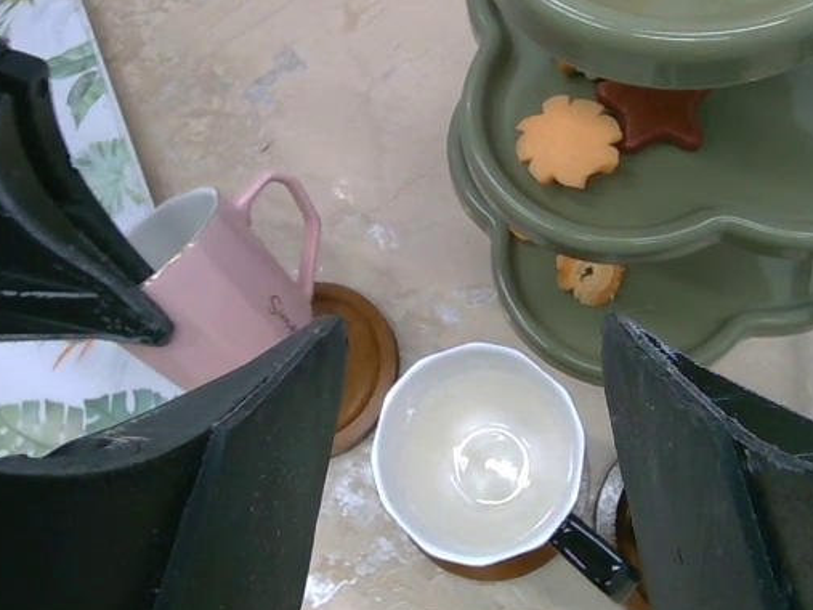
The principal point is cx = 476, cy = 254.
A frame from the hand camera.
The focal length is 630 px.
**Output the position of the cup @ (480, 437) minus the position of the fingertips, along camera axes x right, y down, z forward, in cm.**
(0.3, 5.9, 11.6)

